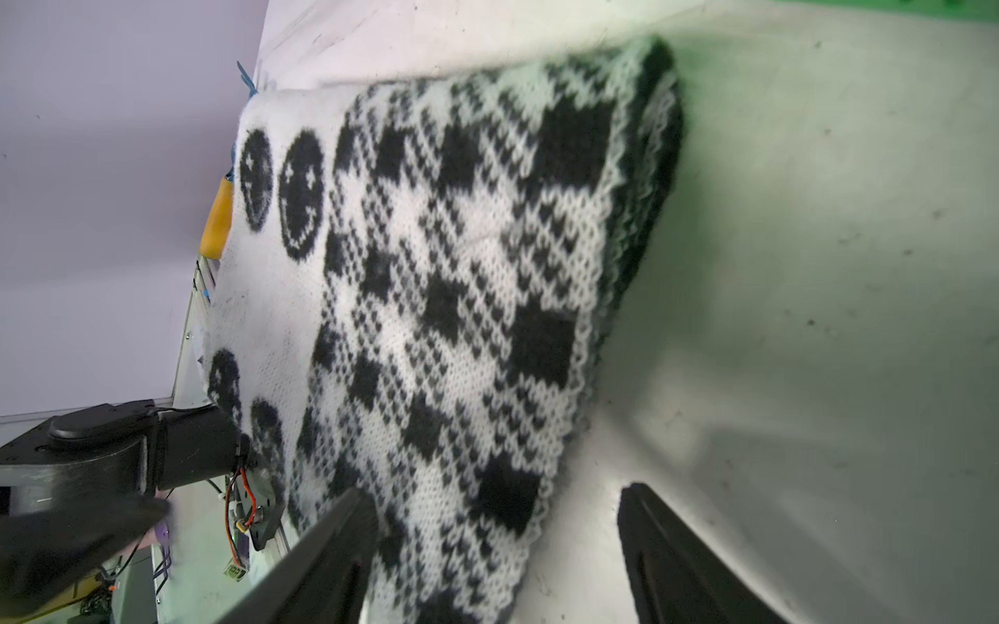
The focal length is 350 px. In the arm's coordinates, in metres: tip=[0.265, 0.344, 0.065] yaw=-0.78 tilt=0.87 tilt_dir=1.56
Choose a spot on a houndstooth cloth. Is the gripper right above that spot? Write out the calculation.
Houndstooth cloth: at (445, 211)
Going straight down, the gripper lands at: (538, 484)
Gap right in the image ≈ -0.029 m
Gap up in the image ≈ 0.088 m
Image right, in the arm's axes = (cos(yaw), sin(yaw)) = (cos(-0.78), sin(-0.78)) = (0.711, -0.703)
Image up, in the arm's axes = (-sin(yaw), cos(yaw)) = (0.703, 0.711)
Move = gap right × image right + gap up × image up = -0.029 × (0.711, -0.703) + 0.088 × (0.703, 0.711) = (0.041, 0.083) m
Target = tip + move = (0.265, 0.344) + (0.041, 0.083) = (0.306, 0.427) m
Length of the move = √(0.041² + 0.083²) = 0.093 m
Lined up (within 0.02 m)? 0.093 ≥ 0.02, so no
